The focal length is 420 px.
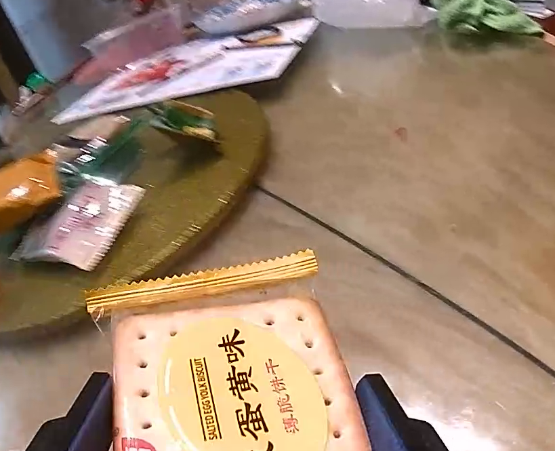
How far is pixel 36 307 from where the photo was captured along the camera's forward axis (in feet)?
0.74

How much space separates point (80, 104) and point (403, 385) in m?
0.53

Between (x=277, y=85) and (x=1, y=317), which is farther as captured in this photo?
(x=277, y=85)

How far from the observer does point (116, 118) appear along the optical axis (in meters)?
0.36

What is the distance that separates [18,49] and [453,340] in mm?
2010

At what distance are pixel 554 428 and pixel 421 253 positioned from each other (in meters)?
0.11

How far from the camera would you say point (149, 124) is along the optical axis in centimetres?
37.7

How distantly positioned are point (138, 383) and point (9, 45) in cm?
198.3

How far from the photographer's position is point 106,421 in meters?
0.09

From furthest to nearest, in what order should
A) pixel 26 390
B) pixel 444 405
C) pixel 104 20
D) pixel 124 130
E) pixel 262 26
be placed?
1. pixel 104 20
2. pixel 262 26
3. pixel 124 130
4. pixel 26 390
5. pixel 444 405

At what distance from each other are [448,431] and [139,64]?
2.028 ft

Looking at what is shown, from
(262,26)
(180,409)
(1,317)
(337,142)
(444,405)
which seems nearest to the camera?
(180,409)

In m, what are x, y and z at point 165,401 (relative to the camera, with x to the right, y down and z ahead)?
(-0.029, 0.045, 0.098)

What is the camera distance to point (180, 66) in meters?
0.49

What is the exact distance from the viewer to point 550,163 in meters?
0.23

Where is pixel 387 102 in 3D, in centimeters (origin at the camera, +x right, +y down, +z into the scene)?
(9.1, -10.3, 32.8)

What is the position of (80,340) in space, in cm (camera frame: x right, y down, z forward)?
(-11.5, 6.6, 22.0)

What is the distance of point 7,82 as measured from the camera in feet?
4.88

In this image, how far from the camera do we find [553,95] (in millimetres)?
283

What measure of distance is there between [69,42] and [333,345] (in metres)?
2.06

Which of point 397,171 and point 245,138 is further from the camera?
point 245,138

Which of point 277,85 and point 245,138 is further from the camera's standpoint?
point 277,85

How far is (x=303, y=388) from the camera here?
10.5 cm
